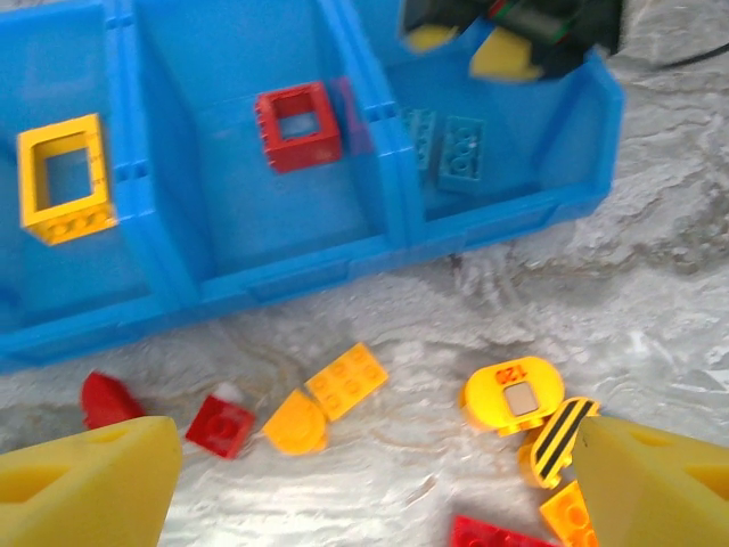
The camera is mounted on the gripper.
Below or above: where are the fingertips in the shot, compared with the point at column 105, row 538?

above

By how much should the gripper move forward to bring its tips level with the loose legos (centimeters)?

17.0

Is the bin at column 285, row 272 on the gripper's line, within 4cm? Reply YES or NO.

NO

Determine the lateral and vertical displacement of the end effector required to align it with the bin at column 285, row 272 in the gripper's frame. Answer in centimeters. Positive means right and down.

(-5.9, 5.4)

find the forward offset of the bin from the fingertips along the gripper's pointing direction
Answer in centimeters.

19.5

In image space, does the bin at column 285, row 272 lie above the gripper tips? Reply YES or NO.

YES

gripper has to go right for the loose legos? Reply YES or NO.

NO

